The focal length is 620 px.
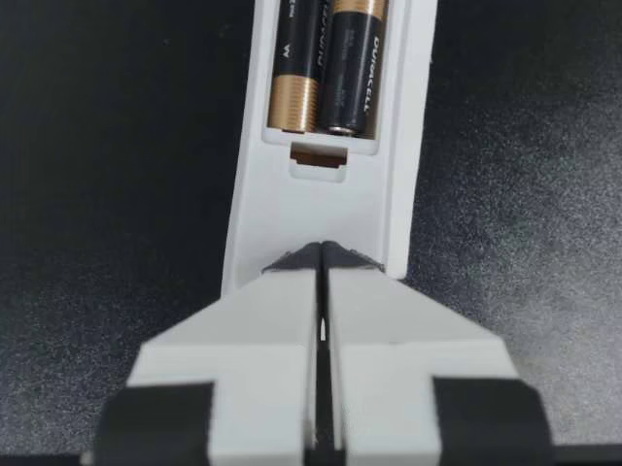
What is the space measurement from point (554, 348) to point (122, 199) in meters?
0.141

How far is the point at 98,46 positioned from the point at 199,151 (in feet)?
0.147

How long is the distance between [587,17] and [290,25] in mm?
97

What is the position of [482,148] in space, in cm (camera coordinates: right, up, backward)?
(4.8, 2.6, -19.5)

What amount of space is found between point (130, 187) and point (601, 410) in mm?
162

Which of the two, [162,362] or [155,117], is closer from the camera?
[162,362]

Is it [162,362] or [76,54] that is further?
[76,54]

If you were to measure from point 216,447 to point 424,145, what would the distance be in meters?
0.152

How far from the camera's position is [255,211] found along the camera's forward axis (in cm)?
16.8

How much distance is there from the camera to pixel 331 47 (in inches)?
6.85

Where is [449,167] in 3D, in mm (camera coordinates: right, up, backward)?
(37, 20, -195)

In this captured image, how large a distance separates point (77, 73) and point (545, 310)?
0.163m

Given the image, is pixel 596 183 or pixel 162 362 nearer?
pixel 162 362

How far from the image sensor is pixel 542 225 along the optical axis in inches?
7.70

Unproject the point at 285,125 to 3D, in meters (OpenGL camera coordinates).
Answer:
(-0.012, 0.029, -0.172)

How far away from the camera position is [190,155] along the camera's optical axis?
0.190m

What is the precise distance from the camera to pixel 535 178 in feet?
0.642

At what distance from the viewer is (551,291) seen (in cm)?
19.5

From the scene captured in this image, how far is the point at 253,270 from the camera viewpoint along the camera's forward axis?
0.166 meters

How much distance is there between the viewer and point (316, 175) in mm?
172

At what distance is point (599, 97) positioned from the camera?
0.648 ft
